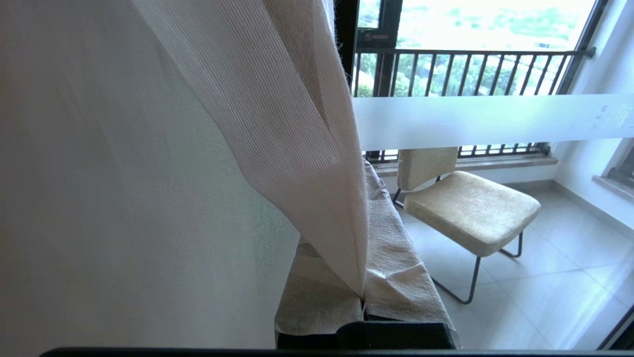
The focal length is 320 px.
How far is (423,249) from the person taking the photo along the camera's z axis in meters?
1.920

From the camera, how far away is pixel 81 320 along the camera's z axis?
0.374 metres

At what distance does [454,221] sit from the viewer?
5.101ft

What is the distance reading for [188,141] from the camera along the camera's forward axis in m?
0.282

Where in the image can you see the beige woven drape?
(277, 124)

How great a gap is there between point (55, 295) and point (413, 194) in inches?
64.29

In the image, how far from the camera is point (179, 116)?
0.909ft

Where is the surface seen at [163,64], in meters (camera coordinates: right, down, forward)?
(-0.128, -0.098, 0.263)

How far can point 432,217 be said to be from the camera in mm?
1624

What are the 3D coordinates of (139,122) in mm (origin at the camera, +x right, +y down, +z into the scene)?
(-157, -54, 280)

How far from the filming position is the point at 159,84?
0.268m

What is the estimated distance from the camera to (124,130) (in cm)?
28.1

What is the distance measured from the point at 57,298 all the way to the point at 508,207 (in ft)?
6.002
